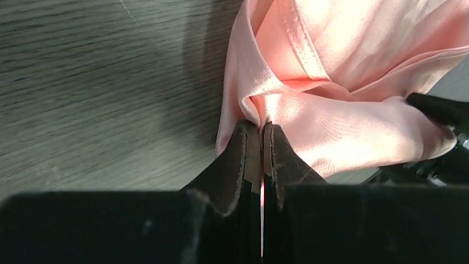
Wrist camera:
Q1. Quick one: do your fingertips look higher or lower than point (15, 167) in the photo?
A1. The fingertips are higher in the photo.

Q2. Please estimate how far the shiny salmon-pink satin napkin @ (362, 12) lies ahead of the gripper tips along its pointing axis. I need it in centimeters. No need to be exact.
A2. 7 centimetres more.

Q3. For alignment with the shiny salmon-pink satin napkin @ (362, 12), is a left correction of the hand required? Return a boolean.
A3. False

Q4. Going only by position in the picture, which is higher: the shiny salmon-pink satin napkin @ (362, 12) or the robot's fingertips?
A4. The shiny salmon-pink satin napkin @ (362, 12) is higher in the picture.

